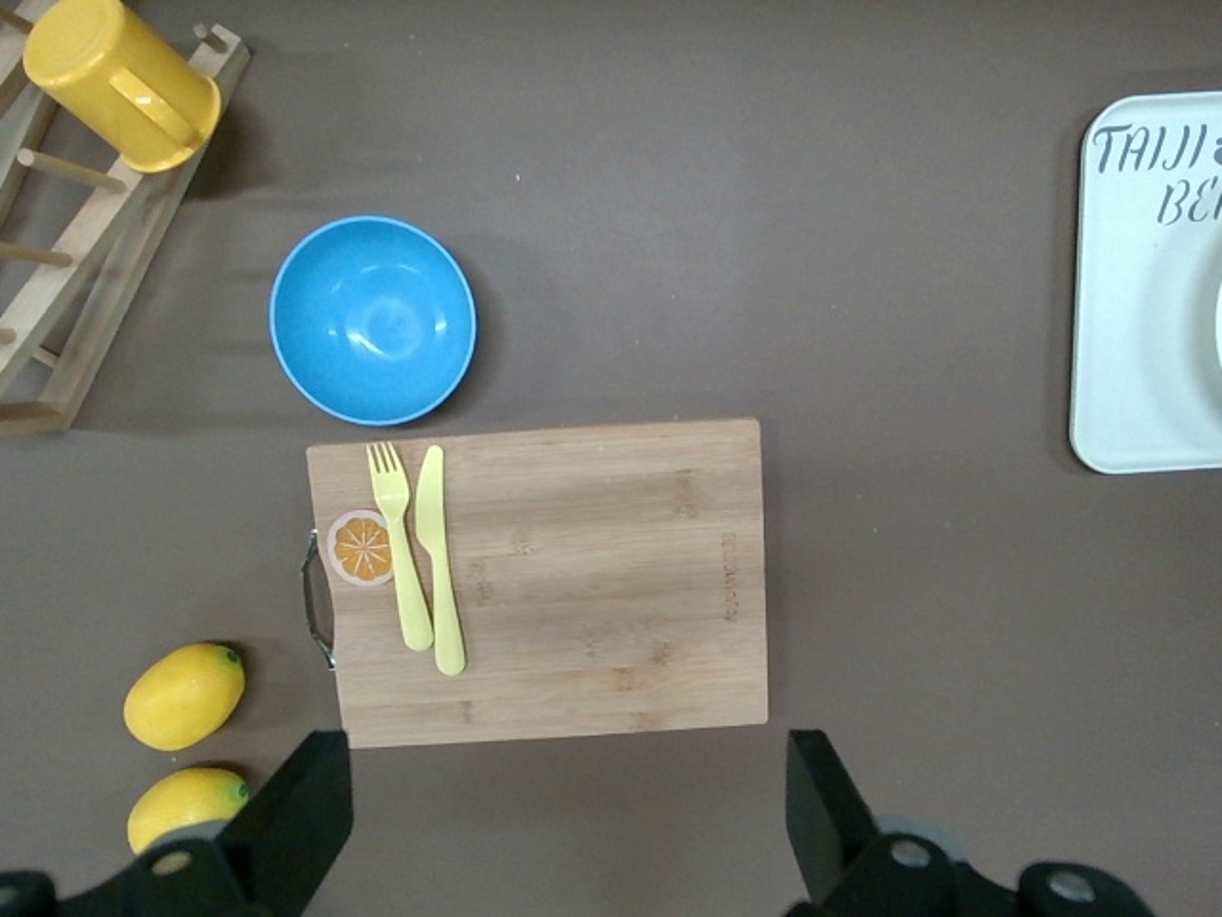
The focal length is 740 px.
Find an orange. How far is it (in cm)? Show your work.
Position in the image: (358, 539)
Edges: (355, 511), (362, 585)
Size in pixels = √((362 - 355)² + (585 - 511)²) = 74 px
Actual size ≈ 5.6 cm
Distance = focal length × actual size / size in pixels = 740 × 5.6 / 74 = 56.0 cm
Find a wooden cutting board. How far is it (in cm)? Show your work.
Position in the image: (608, 543)
Edges: (333, 596), (762, 570)
Size in pixels = √((762 - 333)² + (596 - 570)²) = 430 px
Actual size ≈ 32.0 cm
Distance = focal length × actual size / size in pixels = 740 × 32.0 / 430 = 55.1 cm
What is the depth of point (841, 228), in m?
0.528
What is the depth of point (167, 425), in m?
0.543
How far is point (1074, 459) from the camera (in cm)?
55.5
